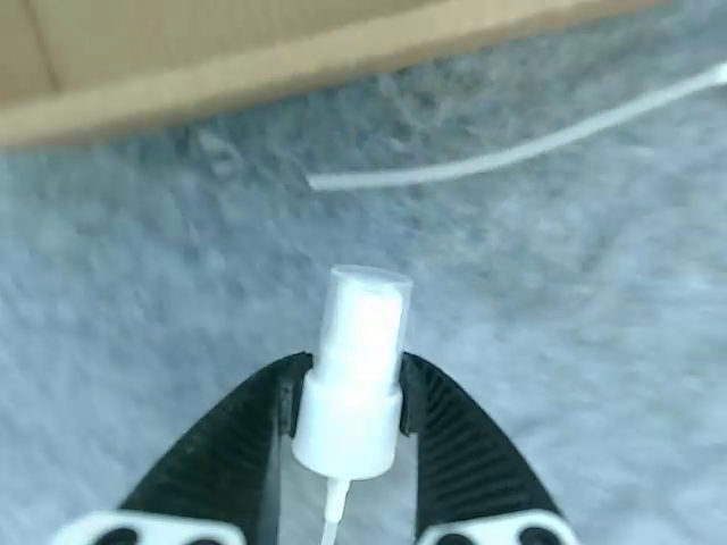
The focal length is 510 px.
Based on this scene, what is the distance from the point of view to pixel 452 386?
4.44 inches

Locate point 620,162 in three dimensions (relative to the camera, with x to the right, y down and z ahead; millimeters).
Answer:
(58, -26, 123)

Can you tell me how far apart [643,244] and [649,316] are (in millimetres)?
19

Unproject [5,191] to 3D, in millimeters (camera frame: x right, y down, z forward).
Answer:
(-95, -21, 131)

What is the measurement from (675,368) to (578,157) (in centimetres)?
6.3

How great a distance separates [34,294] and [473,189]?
0.120m

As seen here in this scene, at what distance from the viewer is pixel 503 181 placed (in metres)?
0.125

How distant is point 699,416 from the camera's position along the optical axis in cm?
14.0

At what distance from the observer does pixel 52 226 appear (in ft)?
0.436

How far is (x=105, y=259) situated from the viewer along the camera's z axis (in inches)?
5.31

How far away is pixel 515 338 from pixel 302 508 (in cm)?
8.1

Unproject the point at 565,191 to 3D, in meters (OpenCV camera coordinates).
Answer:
(0.046, -0.020, 0.125)

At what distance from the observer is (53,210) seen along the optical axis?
5.19 inches

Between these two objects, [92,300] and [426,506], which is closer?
[426,506]

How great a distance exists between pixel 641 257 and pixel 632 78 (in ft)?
0.140

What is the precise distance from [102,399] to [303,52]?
118 mm

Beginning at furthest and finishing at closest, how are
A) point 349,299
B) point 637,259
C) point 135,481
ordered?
point 135,481 > point 637,259 > point 349,299

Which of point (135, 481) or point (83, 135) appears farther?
point (135, 481)

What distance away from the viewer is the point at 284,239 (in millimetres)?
132

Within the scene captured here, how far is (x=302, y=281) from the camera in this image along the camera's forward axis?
0.442 ft

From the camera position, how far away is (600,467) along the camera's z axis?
0.146 m

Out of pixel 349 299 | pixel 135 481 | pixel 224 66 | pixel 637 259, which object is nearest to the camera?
pixel 224 66
